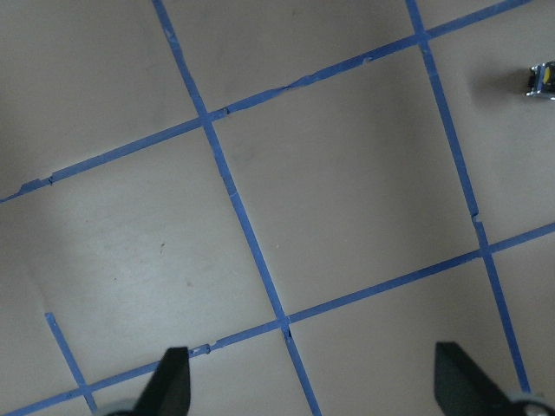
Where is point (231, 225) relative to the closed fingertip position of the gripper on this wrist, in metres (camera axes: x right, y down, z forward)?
(-0.065, -0.038, 0.282)

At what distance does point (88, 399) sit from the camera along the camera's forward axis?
47.4 cm

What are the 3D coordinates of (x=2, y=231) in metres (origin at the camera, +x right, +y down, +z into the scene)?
(-0.306, 0.026, 0.443)

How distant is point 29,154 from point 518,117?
52.0cm

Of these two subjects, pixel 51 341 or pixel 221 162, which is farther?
pixel 51 341

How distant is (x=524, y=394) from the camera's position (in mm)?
472

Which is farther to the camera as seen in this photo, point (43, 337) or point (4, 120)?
point (43, 337)

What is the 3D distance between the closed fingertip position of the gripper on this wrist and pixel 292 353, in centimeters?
32.4

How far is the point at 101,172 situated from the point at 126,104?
0.078 m

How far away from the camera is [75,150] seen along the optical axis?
0.430m

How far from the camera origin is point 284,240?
0.444 m

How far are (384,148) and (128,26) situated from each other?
293 millimetres

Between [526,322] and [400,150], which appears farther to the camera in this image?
[526,322]

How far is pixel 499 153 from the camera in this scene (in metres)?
0.429

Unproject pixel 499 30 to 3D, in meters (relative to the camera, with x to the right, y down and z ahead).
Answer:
(0.225, -0.182, 0.410)

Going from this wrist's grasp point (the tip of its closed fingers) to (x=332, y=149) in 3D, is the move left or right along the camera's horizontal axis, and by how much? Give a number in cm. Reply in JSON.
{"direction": "right", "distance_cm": 4.5}

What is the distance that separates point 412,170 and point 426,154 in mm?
22

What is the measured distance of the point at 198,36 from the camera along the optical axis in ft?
1.351

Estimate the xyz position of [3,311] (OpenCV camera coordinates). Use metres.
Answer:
(-0.315, 0.118, 0.458)

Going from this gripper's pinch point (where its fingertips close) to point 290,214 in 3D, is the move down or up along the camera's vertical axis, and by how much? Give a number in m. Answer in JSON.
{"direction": "up", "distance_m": 0.051}

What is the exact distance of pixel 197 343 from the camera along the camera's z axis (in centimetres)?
46.3

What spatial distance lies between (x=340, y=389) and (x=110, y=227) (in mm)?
321

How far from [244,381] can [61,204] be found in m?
0.287

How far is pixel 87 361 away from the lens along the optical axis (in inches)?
18.38

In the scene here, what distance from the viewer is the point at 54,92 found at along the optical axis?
1.380 ft
